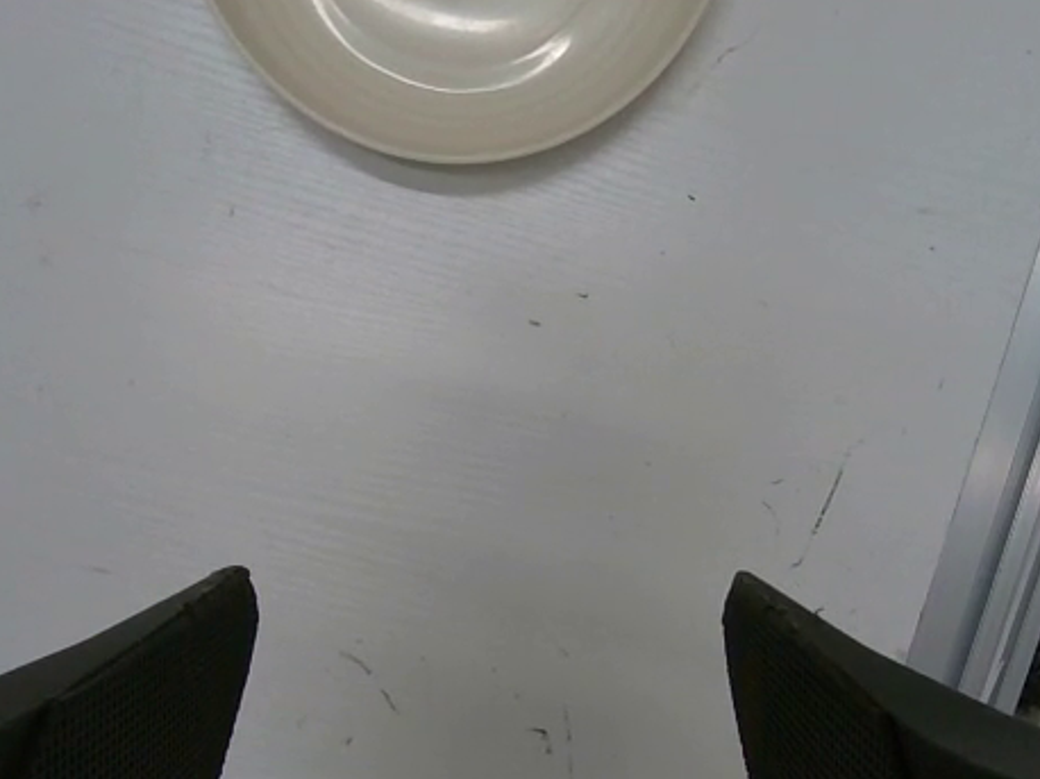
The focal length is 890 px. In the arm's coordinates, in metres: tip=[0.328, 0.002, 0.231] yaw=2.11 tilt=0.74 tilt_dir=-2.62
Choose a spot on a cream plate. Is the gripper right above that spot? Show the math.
Cream plate: pixel (457, 10)
Spot straight below the gripper: (503, 448)
Error right in the image ≈ -0.019 m
Error up in the image ≈ 0.169 m
Image right, in the arm's axes = (cos(yaw), sin(yaw)) = (cos(2.11), sin(2.11)) = (-0.513, 0.858)
Image up, in the arm's axes = (-sin(yaw), cos(yaw)) = (-0.858, -0.513)
Move = error right × image right + error up × image up = -0.019 × (-0.513, 0.858) + 0.169 × (-0.858, -0.513) = (-0.135, -0.103) m
New position = tip + move = (0.328, 0.002) + (-0.135, -0.103) = (0.193, -0.101) m
Length of the move = √((-0.135)² + (-0.103)²) = 0.170 m
Lined up (within 0.02 m)? 0.170 ≥ 0.02, so no
